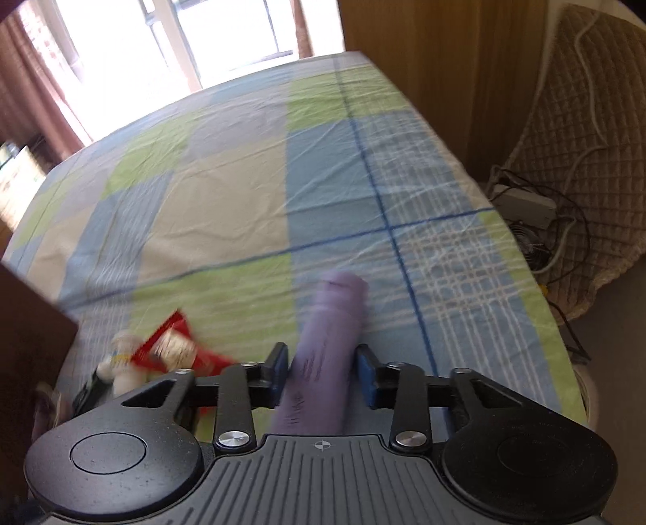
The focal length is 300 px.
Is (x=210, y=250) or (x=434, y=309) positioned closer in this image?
(x=434, y=309)

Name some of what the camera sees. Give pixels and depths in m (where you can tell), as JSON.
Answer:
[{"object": "quilted chair", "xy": [586, 141]}, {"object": "purple tube", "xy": [331, 343], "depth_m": 0.132}]

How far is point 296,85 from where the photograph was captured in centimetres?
39.9

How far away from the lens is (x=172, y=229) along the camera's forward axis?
0.269 meters

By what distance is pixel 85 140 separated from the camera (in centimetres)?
110.3

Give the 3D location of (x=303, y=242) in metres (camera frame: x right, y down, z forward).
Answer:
(-0.014, -0.028, 0.229)

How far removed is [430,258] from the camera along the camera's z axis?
201 mm

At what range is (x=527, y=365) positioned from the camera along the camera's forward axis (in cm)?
14.8

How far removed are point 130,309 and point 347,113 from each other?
316mm

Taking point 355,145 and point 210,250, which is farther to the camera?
point 355,145

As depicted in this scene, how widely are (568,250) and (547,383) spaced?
1.780 feet

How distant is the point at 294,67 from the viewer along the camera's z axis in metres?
0.451

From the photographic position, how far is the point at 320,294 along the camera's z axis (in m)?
0.150

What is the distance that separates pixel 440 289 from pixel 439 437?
0.096 meters

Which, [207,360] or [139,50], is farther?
[139,50]

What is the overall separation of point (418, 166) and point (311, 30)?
1148 mm

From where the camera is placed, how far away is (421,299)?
0.611 feet

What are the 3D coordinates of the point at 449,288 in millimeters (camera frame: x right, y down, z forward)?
(83, 6, 186)
